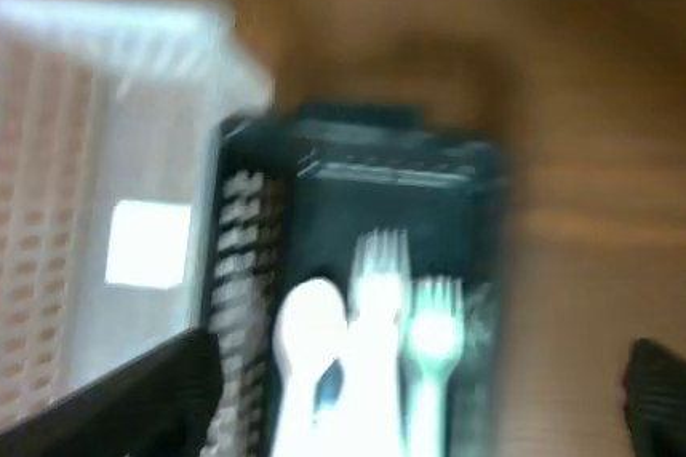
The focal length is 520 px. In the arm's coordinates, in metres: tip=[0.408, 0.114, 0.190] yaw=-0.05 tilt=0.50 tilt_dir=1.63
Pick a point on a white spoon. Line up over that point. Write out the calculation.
White spoon: at (312, 313)
Where the gripper would land: (441, 273)
Error right in the picture ~ -0.070 m
Error up in the picture ~ -0.022 m
Picture right, in the arm's axes = (cos(yaw), sin(yaw)) = (cos(-0.05), sin(-0.05)) = (0.999, -0.050)
Picture up, in the arm's axes = (-sin(yaw), cos(yaw)) = (0.050, 0.999)
Move = error right * picture right + error up * picture up = -0.070 * (0.999, -0.050) + (-0.022) * (0.050, 0.999) = (-0.071, -0.018) m
New position = tip + move = (0.408, 0.114) + (-0.071, -0.018) = (0.337, 0.096) m
Distance to move = sqrt((-0.071)**2 + (-0.018)**2) = 0.073 m
Already lined up (within 0.02 m)? 0.073 >= 0.02, so no
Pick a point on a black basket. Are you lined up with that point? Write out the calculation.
Black basket: at (336, 171)
Where the gripper would land: (441, 273)
Error right in the picture ~ -0.058 m
Error up in the picture ~ 0.056 m
Picture right, in the arm's axes = (cos(yaw), sin(yaw)) = (cos(-0.05), sin(-0.05)) = (0.999, -0.050)
Picture up, in the arm's axes = (-sin(yaw), cos(yaw)) = (0.050, 0.999)
Move = error right * picture right + error up * picture up = -0.058 * (0.999, -0.050) + 0.056 * (0.050, 0.999) = (-0.055, 0.059) m
New position = tip + move = (0.408, 0.114) + (-0.055, 0.059) = (0.353, 0.173) m
Distance to move = sqrt((-0.055)**2 + 0.059**2) = 0.081 m
Lined up (within 0.02 m)? 0.081 >= 0.02, so no
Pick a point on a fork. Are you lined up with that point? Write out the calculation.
Fork: at (435, 329)
Where the gripper would land: (441, 273)
Error right in the picture ~ -0.003 m
Error up in the picture ~ -0.028 m
Picture right, in the arm's axes = (cos(yaw), sin(yaw)) = (cos(-0.05), sin(-0.05)) = (0.999, -0.050)
Picture up, in the arm's axes = (-sin(yaw), cos(yaw)) = (0.050, 0.999)
Move = error right * picture right + error up * picture up = -0.003 * (0.999, -0.050) + (-0.028) * (0.050, 0.999) = (-0.004, -0.028) m
New position = tip + move = (0.408, 0.114) + (-0.004, -0.028) = (0.404, 0.086) m
Distance to move = sqrt((-0.004)**2 + (-0.028)**2) = 0.028 m
Lined up (within 0.02 m)? 0.028 >= 0.02, so no
